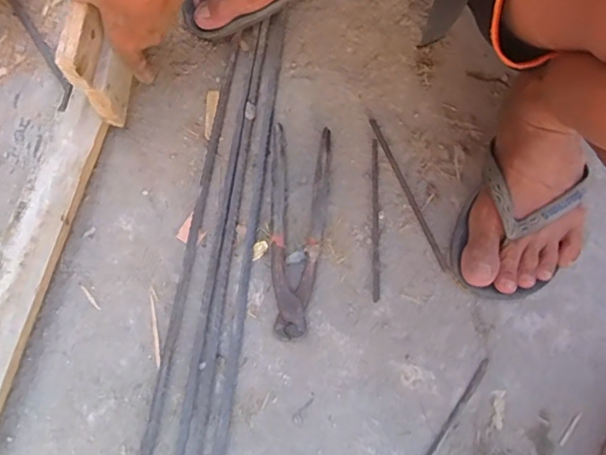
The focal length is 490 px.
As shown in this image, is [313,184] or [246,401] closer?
[246,401]

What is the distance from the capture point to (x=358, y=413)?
442 millimetres

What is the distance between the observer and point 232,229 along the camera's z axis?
0.48 meters

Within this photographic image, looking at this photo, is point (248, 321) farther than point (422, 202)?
No

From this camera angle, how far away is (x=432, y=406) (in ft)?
1.46

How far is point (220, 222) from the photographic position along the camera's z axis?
19.13 inches

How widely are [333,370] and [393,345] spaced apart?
6.0cm

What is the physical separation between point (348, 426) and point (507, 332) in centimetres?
17.5

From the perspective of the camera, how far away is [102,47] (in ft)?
1.48

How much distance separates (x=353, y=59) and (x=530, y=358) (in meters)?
0.37

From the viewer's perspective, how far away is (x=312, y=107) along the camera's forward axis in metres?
0.54

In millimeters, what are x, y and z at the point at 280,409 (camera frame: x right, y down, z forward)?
(-20, 162, 441)

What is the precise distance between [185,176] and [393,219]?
8.61 inches

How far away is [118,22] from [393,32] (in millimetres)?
315

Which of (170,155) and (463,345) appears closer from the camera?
(463,345)

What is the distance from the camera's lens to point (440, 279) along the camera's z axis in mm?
485

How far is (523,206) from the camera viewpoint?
46.4 cm

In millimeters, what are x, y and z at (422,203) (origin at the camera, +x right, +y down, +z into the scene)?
(124, -25, 512)

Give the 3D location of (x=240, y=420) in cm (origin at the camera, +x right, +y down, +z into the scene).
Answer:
(-5.4, 16.8, 43.2)

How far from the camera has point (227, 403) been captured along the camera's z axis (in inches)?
16.98

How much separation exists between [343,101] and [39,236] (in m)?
0.34
